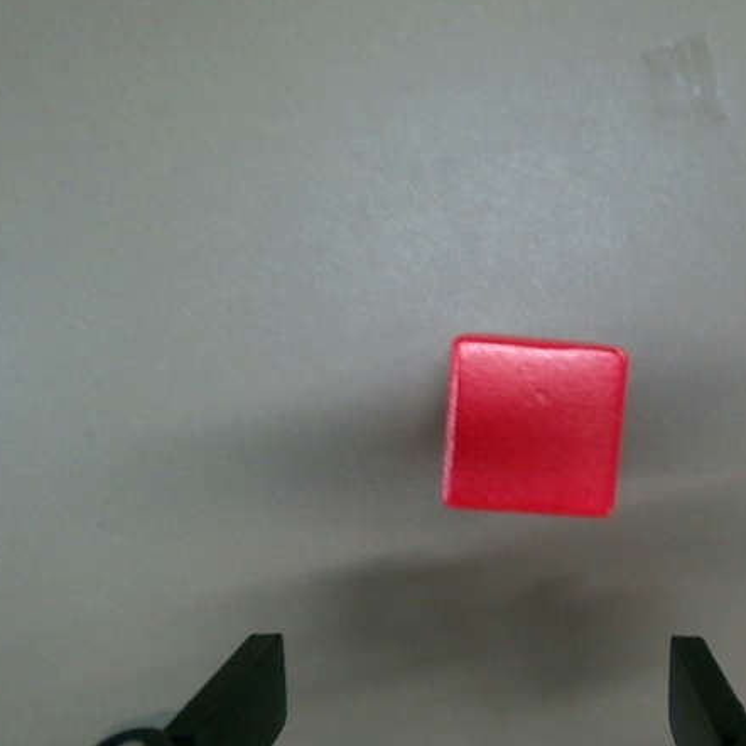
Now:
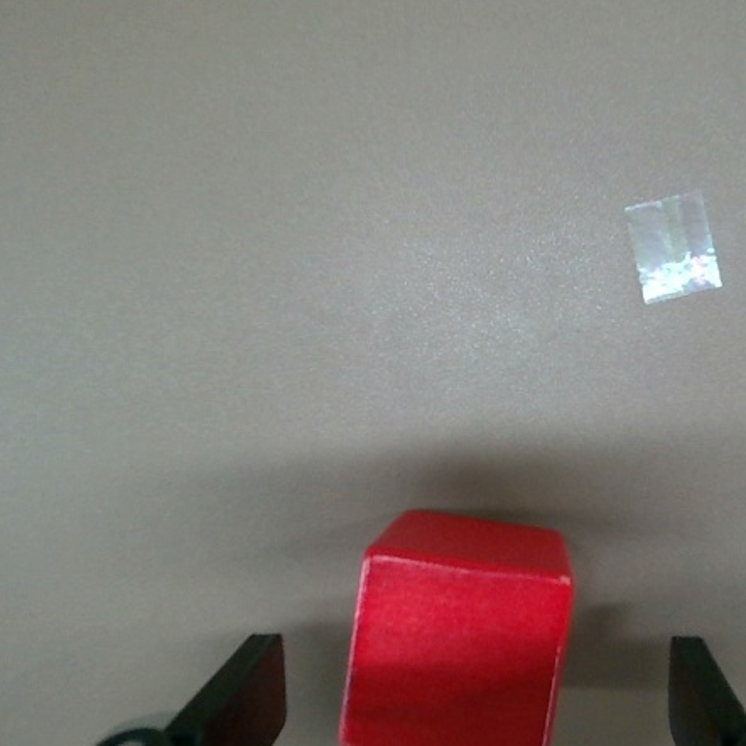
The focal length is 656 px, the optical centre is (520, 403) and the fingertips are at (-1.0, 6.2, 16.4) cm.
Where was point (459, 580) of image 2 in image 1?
[534, 358]
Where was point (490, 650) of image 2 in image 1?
[561, 416]
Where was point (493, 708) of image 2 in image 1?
[568, 465]
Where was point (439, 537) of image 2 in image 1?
[512, 334]
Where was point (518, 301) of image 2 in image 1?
[551, 140]
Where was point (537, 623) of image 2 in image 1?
[601, 391]
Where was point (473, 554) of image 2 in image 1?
[541, 342]
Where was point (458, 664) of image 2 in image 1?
[537, 428]
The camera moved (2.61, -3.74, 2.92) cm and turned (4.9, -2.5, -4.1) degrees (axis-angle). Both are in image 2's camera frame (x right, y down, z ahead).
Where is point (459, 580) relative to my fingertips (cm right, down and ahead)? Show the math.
In image 1: (534, 358)
Lens distortion: small
Corrected for the turn = (534, 358) rotated by (-4.9, 2.5, 4.1) degrees = (564, 416)
Parallax in y = 416 - 580 = -164 px
Pixels from centre = 416 - 403 = 13 px
Depth = (focal length · move down - pixels from centre · move ahead) / parallax = (656 · (-3.74) - 13 · 2.92) / (-164) = (-2453.44 - 37.96) / (-164) = -2491.4 / (-164) = 15.2 cm
Right of the camera = (x - centre x) · depth / focal length = (459 - 520) · 15.2 / 656 = -1.4 cm
Down from the camera = (y - centre y) · depth / focal length = (580 - 403) · 15.2 / 656 = 4.1 cm
Offset = (right, down, depth) - fingertips = (-1.4, 4.1, 15.2) - (-1.0, 6.2, 16.4) = (-0.4, -2.1, -1.2) cm
If I closed now, would that point be between the fingertips? no
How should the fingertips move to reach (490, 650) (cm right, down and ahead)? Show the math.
In image 1: (561, 416)
Lens distortion: small
Corrected for the turn = (561, 416) rotated by (-4.9, 2.5, 4.1) degrees = (587, 476)
Parallax in y = 476 - 650 = -174 px
Pixels from centre = 476 - 403 = 73 px
Depth = (focal length · move down - pixels from centre · move ahead) / parallax = (656 · (-3.74) - 73 · 2.92) / (-174) = (-2453.44 - 213.16) / (-174) = -2666.6 / (-174) = 15.3 cm
Right of the camera = (x - centre x) · depth / focal length = (490 - 520) · 15.3 / 656 = -0.7 cm
Down from the camera = (y - centre y) · depth / focal length = (650 - 403) · 15.3 / 656 = 5.8 cm
Offset = (right, down, depth) - fingertips = (-0.7, 5.8, 15.3) - (-1.0, 6.2, 16.4) = (0.3, -0.4, -1.1) cm
If I closed now, would that point be between the fingertips? yes
